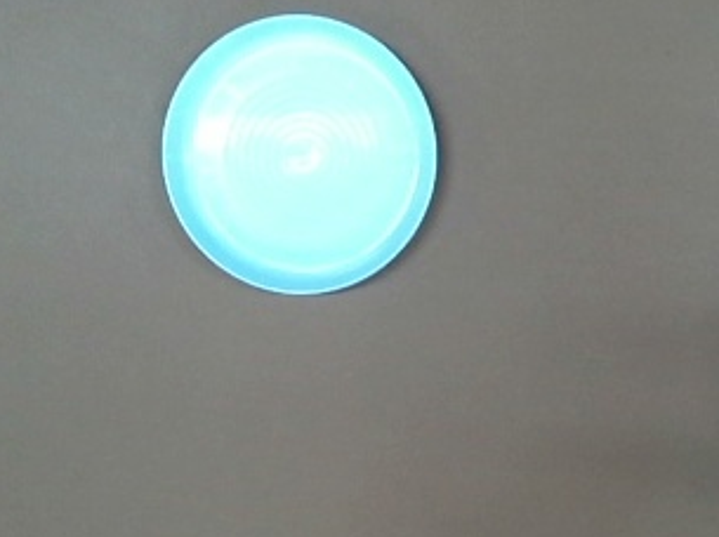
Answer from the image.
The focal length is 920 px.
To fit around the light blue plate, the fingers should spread 0.18 m.
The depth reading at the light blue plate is 0.62 m.
